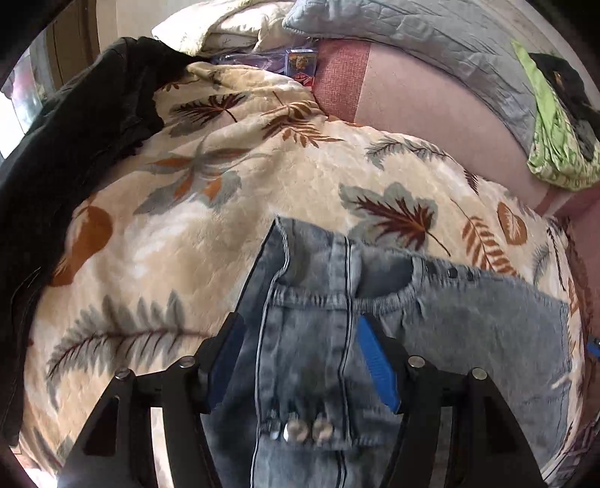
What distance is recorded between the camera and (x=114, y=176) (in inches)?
7.94

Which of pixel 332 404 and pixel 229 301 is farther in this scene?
pixel 229 301

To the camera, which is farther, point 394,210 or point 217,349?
point 394,210

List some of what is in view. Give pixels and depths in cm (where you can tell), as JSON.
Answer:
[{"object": "black garment", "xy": [86, 131]}, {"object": "grey quilt", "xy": [431, 41]}, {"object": "cream leaf-print blanket", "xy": [233, 195], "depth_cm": 20.8}]

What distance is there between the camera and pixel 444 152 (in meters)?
0.36

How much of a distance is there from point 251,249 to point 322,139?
0.22m

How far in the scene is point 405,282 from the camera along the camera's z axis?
0.629 ft

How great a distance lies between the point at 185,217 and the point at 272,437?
0.606ft

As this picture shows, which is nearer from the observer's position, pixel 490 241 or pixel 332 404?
pixel 332 404

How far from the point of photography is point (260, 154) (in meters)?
0.25

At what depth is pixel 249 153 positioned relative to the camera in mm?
255

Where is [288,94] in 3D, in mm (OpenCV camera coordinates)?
(-18, -288, 333)

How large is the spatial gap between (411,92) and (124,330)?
55.0 cm

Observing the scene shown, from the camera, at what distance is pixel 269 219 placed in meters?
0.22

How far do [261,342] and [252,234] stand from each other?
10.0 cm

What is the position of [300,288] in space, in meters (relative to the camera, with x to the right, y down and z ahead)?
(0.001, 0.023, 0.174)

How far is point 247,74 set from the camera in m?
0.32

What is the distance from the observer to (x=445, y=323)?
175 mm
